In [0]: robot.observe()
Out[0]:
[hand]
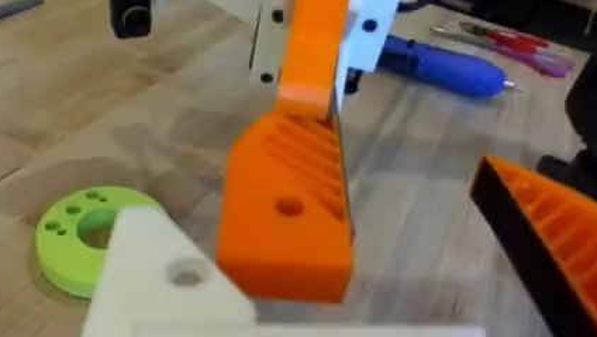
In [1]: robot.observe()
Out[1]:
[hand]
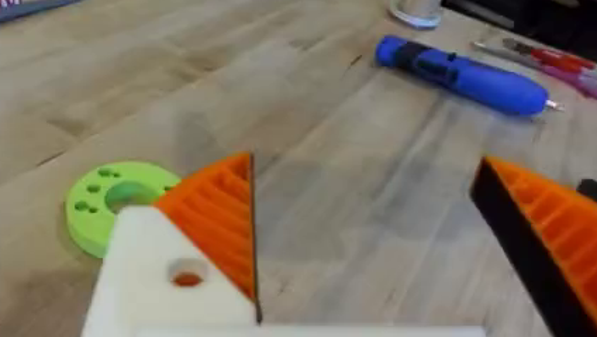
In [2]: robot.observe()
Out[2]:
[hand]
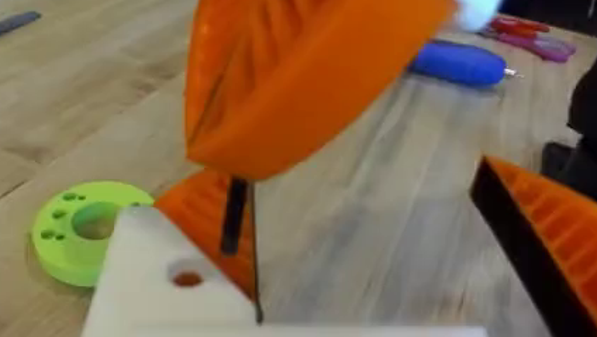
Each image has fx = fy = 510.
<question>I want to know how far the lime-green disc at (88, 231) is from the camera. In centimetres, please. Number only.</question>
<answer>36.1</answer>
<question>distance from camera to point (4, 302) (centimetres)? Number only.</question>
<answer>30.9</answer>
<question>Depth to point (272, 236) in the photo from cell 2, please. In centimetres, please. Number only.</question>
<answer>39.5</answer>
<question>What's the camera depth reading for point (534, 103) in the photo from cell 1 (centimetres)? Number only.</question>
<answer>63.4</answer>
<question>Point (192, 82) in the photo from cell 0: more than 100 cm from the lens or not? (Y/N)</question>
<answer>N</answer>
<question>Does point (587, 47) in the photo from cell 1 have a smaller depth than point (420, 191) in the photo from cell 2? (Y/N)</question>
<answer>N</answer>
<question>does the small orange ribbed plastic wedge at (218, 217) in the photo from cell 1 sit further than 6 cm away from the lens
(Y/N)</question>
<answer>Y</answer>
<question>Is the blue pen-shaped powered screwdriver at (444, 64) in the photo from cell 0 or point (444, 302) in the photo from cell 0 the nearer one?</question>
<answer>point (444, 302) in the photo from cell 0</answer>
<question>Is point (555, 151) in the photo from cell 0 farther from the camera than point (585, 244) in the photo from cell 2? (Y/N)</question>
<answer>Y</answer>
